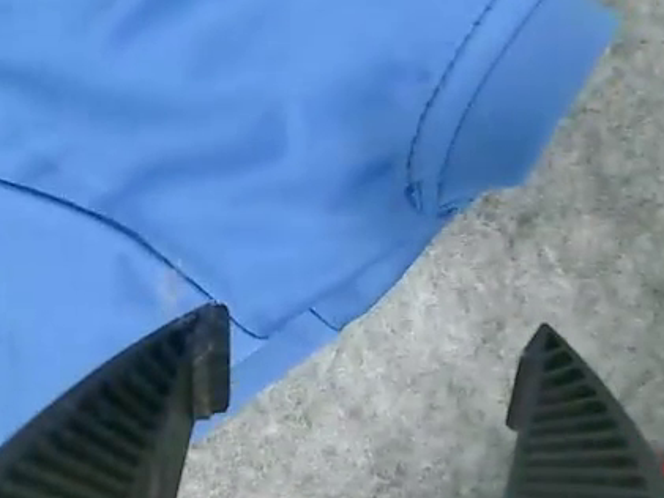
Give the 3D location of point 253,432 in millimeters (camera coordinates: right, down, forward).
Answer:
(-25, 57, 224)

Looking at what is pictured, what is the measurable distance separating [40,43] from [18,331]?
8.4 cm

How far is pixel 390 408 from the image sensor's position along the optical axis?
0.226 metres

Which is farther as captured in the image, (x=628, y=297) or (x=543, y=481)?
(x=628, y=297)

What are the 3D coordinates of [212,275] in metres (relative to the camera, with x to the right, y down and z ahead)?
(-0.034, 0.007, 0.202)

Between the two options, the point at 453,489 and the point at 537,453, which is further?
the point at 453,489

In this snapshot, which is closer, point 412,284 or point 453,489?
point 412,284

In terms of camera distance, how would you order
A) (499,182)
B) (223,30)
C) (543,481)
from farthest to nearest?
(499,182)
(223,30)
(543,481)

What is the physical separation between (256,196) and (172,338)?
0.081 meters

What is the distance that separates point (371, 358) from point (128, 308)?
7.4 cm

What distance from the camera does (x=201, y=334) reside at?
0.123 metres

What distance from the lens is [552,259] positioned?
0.211m

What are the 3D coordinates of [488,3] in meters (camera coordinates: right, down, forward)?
(0.039, -0.062, 0.181)

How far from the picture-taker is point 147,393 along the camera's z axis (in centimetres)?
10.5

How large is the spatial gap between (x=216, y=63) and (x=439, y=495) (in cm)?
15.5

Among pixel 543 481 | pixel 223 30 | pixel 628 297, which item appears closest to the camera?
pixel 543 481

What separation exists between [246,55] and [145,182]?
0.044 meters

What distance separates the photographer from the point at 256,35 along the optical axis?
179mm

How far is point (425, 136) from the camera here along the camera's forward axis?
19.0 cm

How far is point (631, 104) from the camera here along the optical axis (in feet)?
0.645

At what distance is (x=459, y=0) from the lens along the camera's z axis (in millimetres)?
180

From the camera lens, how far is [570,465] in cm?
9.2
